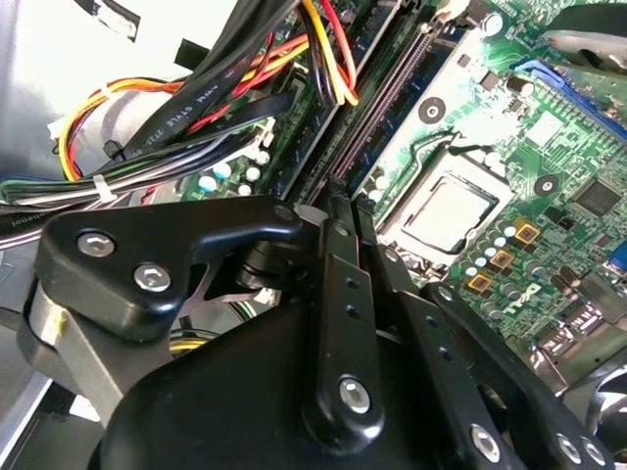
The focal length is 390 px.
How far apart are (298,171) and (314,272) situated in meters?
0.07

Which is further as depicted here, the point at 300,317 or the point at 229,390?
the point at 300,317

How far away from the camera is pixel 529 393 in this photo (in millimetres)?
90

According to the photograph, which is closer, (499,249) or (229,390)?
(229,390)

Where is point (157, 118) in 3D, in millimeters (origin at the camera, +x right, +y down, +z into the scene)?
(-44, -32, 110)

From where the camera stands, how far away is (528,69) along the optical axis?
0.15 m

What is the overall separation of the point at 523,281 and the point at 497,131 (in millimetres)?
98

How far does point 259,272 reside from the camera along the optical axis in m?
0.11

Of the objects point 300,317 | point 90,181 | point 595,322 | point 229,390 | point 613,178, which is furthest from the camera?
point 595,322

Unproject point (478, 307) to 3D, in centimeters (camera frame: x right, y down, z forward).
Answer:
(10.1, 4.6, 23.5)

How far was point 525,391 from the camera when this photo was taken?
9.1cm

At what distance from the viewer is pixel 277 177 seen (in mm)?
169

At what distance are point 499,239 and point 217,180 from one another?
144mm

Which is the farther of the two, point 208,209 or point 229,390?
point 208,209

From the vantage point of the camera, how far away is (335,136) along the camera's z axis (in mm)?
171

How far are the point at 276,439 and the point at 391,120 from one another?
0.448ft

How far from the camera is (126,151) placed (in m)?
0.12

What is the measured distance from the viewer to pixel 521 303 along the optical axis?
23.5 centimetres

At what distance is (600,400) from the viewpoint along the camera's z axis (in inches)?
7.55

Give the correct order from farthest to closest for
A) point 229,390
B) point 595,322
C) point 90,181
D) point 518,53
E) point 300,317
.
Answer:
point 595,322 → point 518,53 → point 90,181 → point 300,317 → point 229,390

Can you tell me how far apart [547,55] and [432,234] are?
90mm

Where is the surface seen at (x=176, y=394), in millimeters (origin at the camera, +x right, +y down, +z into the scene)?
(-20, 24, 58)

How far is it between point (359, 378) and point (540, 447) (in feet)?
0.15
